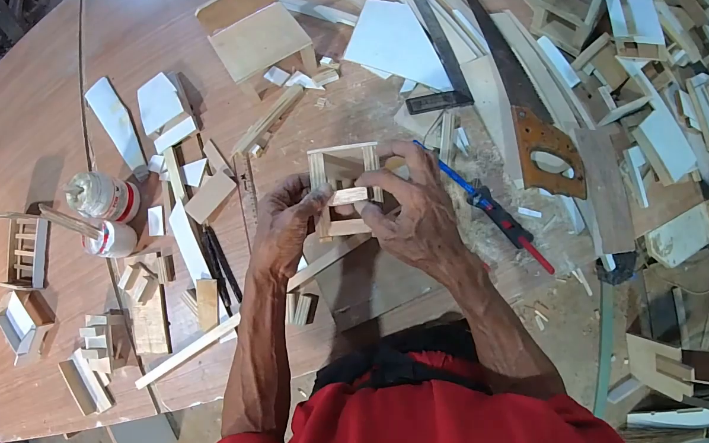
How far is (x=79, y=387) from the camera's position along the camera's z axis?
51.8 centimetres

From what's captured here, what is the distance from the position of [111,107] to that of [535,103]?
805 mm

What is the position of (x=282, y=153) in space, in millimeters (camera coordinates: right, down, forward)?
(-115, -113, 583)

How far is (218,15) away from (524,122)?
20.04 inches

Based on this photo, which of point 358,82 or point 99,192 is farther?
point 358,82

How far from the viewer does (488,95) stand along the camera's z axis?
0.563 meters

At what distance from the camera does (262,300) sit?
1.231 feet

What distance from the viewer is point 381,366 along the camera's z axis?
0.400 metres

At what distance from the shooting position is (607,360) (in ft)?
4.006

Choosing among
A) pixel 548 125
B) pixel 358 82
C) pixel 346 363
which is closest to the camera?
pixel 346 363

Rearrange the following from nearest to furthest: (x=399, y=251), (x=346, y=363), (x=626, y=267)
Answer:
(x=399, y=251) < (x=346, y=363) < (x=626, y=267)

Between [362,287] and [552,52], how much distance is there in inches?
22.61

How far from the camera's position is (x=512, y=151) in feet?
1.827

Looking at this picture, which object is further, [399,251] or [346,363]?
[346,363]

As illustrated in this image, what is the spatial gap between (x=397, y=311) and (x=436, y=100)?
34.4 centimetres

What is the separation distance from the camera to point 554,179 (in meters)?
0.498

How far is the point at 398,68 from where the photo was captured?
58.3cm

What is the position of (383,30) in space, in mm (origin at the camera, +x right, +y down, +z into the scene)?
(59, -339, 582)

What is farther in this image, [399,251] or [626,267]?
[626,267]

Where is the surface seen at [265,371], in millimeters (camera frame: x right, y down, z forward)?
(-96, 163, 366)

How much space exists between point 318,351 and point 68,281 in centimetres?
54.3

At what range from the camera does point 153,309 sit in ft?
1.809

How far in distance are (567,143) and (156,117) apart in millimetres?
693
